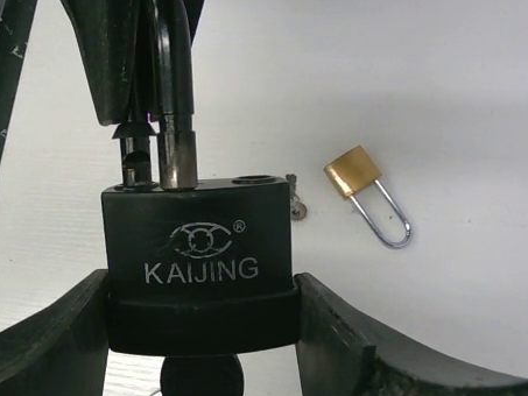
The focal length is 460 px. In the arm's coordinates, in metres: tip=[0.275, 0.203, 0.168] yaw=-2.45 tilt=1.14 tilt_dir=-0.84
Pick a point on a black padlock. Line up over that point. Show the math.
Black padlock: pixel (199, 257)
Spot straight below the gripper: (203, 284)
Error right in the image: about 0.002 m
Error up in the image: about 0.004 m
Image right, in the arm's axes = (cos(yaw), sin(yaw)) = (cos(-2.45), sin(-2.45)) = (-0.770, -0.638)
Image up, in the arm's axes = (-sin(yaw), cos(yaw)) = (0.638, -0.770)
Move = error right * image right + error up * image up = 0.002 * (-0.770, -0.638) + 0.004 * (0.638, -0.770) = (0.001, -0.004) m
Goal = tip + move = (0.275, 0.203) + (0.001, -0.004) = (0.276, 0.199) m
Length of the move = sqrt(0.001^2 + (-0.004)^2) = 0.004 m
Lined up already (within 0.02 m)? 0.004 < 0.02, so yes
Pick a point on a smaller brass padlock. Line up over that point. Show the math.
Smaller brass padlock: pixel (353, 170)
Spot straight below the gripper: (203, 284)
Error right in the image: about 0.087 m
Error up in the image: about 0.097 m
Image right, in the arm's axes = (cos(yaw), sin(yaw)) = (cos(-2.45), sin(-2.45)) = (-0.770, -0.638)
Image up, in the arm's axes = (-sin(yaw), cos(yaw)) = (0.638, -0.770)
Move = error right * image right + error up * image up = 0.087 * (-0.770, -0.638) + 0.097 * (0.638, -0.770) = (-0.005, -0.130) m
Goal = tip + move = (0.275, 0.203) + (-0.005, -0.130) = (0.270, 0.073) m
Length of the move = sqrt((-0.005)^2 + (-0.130)^2) = 0.130 m
Lined up already (within 0.02 m)? 0.130 >= 0.02, so no
